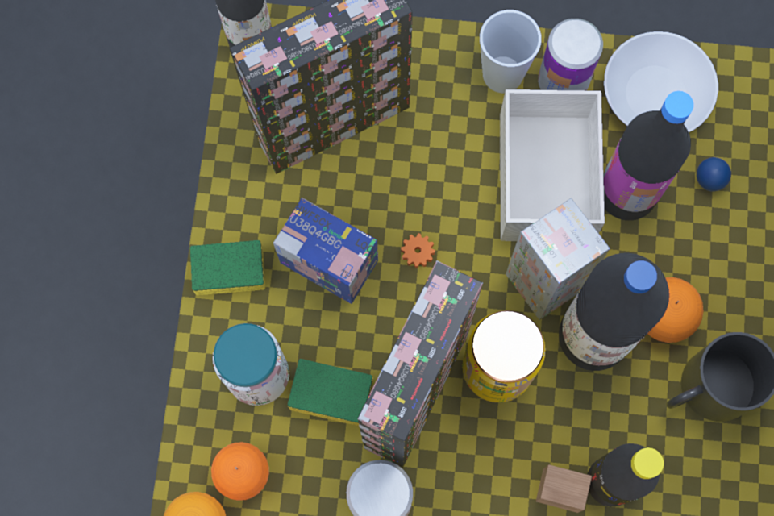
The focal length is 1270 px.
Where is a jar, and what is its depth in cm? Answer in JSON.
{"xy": [503, 355], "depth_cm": 141.1}
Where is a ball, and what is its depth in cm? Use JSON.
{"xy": [713, 174], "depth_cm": 157.1}
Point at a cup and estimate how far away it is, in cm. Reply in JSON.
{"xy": [508, 47], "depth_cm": 162.8}
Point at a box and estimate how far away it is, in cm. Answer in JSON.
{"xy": [326, 76], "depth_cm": 140.9}
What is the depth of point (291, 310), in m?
1.573
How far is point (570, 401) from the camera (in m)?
1.542
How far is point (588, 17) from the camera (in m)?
2.324
